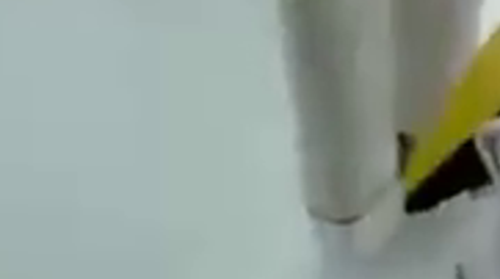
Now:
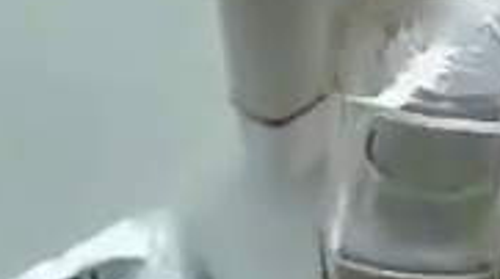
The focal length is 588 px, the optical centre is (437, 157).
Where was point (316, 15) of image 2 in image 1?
[372, 133]
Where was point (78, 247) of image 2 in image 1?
out of view
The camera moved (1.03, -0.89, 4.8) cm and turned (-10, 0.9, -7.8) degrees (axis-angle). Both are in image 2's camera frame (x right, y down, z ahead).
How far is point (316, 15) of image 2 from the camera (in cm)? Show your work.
In image 1: (372, 133)
Lens distortion: too large to triangulate
Estimated depth ~ 15.1 cm
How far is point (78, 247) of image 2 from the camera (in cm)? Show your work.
In image 1: out of view, so can't triangulate
Estimated depth ~ 16.4 cm
